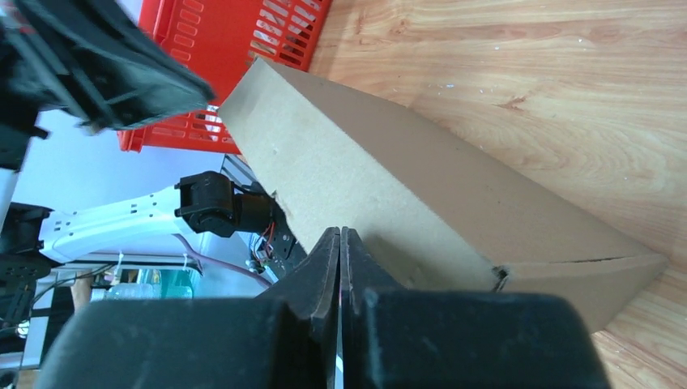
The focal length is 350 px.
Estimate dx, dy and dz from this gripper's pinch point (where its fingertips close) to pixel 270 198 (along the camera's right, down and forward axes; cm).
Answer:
(-11.3, -0.7, 44.2)

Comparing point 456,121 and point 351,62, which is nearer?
point 456,121

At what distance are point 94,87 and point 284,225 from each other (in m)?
0.341

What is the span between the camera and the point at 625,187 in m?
0.227

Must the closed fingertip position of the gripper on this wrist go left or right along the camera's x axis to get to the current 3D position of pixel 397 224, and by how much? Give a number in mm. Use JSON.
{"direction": "right", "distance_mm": 29}

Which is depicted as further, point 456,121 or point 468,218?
point 456,121

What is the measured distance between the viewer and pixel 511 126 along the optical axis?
29.5cm

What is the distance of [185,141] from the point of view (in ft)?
1.673

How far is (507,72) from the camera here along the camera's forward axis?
0.305 m

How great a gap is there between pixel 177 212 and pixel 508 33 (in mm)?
454

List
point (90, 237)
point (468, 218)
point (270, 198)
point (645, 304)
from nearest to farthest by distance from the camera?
point (468, 218) < point (645, 304) < point (90, 237) < point (270, 198)

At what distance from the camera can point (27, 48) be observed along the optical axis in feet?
0.764

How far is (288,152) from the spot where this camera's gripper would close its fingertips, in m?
0.074

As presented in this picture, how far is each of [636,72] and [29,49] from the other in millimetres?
411

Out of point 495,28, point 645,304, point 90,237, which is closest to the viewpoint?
point 645,304

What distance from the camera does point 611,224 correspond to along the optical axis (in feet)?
0.757

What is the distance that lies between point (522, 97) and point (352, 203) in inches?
8.52

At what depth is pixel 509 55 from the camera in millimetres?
306

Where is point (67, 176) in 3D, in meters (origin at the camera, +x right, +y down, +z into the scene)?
(-0.545, -0.033, 0.688)

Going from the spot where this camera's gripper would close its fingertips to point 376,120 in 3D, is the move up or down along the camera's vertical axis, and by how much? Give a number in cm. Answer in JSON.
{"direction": "up", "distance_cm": 6.7}

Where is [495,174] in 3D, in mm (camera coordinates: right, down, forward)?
(106, -12, 237)

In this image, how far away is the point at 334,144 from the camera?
0.589 ft

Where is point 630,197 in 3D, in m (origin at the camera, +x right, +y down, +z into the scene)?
(0.190, 0.003, 0.224)

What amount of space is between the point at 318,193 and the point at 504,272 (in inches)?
3.79

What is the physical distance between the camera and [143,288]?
746 millimetres

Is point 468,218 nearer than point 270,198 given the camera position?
Yes

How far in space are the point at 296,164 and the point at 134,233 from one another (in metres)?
0.415
